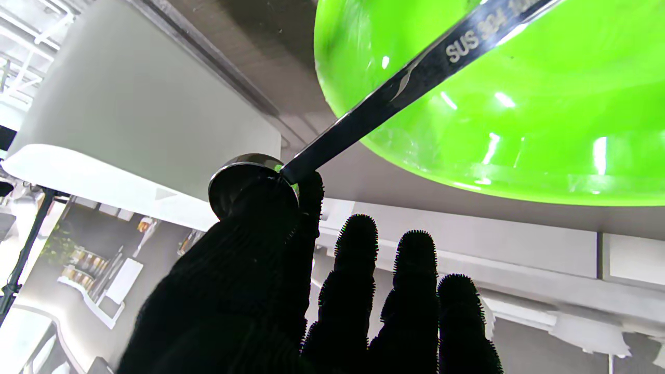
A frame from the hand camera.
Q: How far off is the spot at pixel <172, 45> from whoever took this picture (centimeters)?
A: 16.5 cm
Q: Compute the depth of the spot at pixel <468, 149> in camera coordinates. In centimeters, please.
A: 15.8 cm
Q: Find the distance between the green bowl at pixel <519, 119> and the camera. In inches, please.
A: 5.8 in
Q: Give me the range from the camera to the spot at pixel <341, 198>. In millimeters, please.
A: 506 mm
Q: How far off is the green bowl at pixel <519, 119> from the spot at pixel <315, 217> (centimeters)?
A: 11.9 cm
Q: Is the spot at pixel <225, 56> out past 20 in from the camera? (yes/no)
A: no
